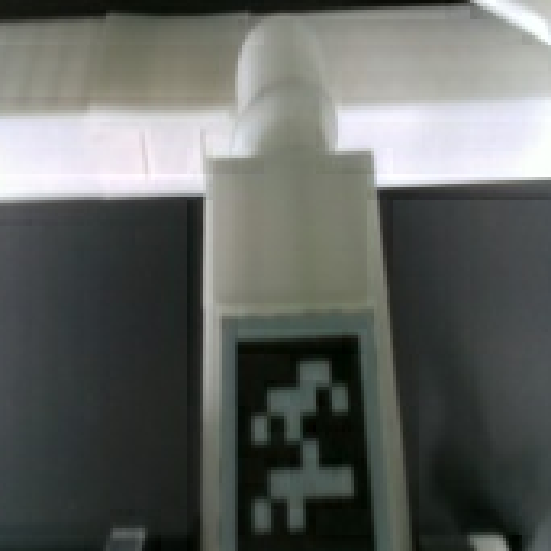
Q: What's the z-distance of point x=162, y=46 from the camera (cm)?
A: 18
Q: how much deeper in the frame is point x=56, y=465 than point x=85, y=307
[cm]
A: 6
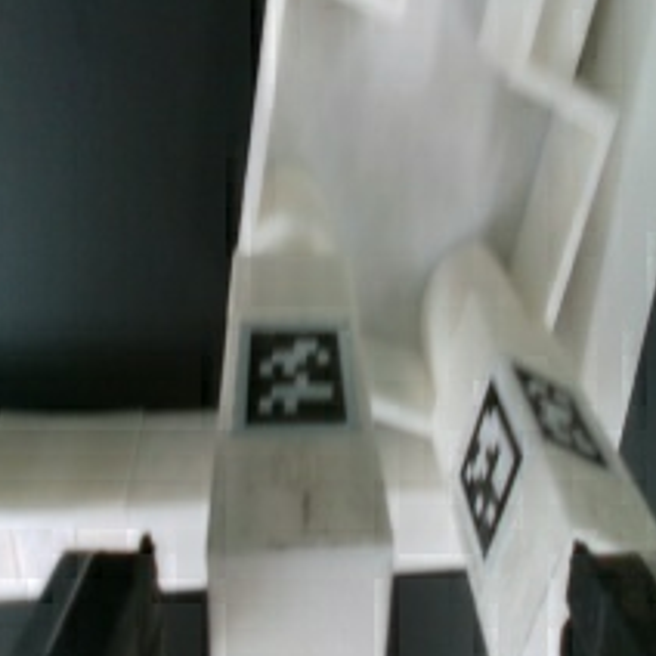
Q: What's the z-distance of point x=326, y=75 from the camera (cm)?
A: 15
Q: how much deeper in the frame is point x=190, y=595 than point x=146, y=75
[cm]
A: 6
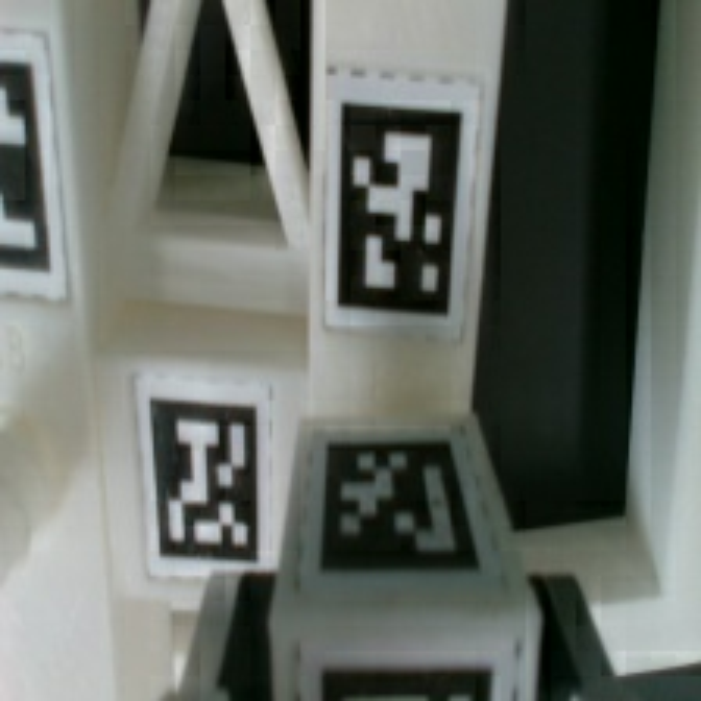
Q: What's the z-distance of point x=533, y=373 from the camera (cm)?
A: 20
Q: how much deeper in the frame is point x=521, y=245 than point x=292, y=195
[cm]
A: 9
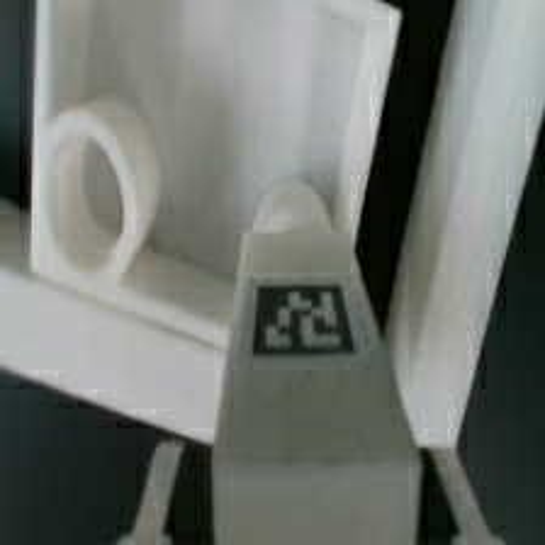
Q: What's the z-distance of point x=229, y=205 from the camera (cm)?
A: 15
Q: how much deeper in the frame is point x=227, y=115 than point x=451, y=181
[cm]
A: 2
